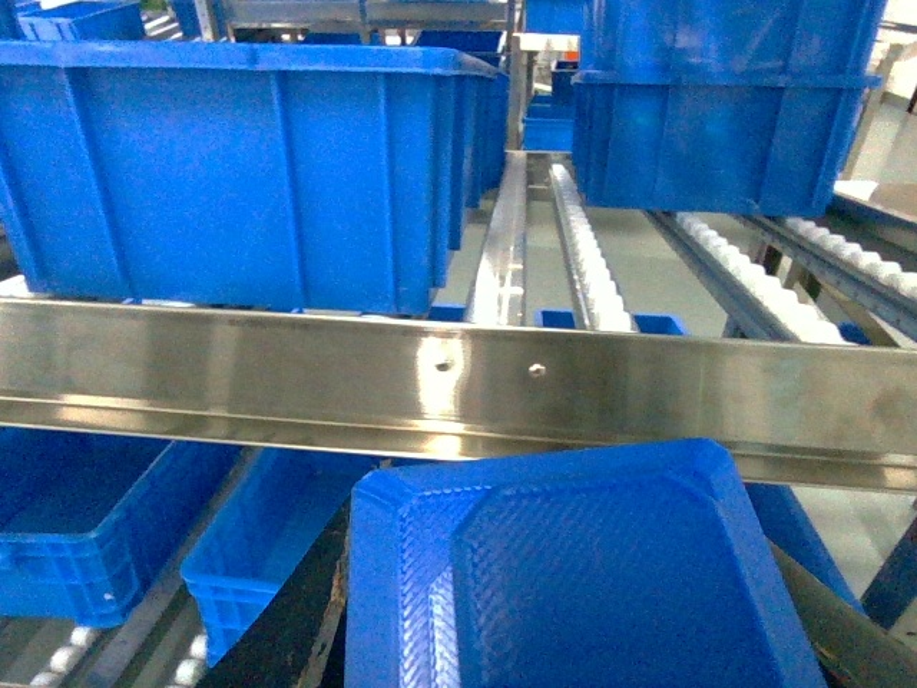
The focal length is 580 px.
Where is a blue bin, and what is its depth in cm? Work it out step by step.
Pixel: (596, 566)
Opposite edges: (351, 564), (774, 564)
Apparent size = 774 - 351 = 423 px
Real size ≈ 4.7 cm
Distance from the camera = focal length * real size / apparent size = 580 * 4.7 / 423 = 6.4 cm
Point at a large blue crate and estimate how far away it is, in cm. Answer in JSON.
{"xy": [90, 565], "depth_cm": 72.1}
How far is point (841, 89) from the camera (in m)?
0.679
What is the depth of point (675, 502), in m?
0.065
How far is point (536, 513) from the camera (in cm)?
6.5
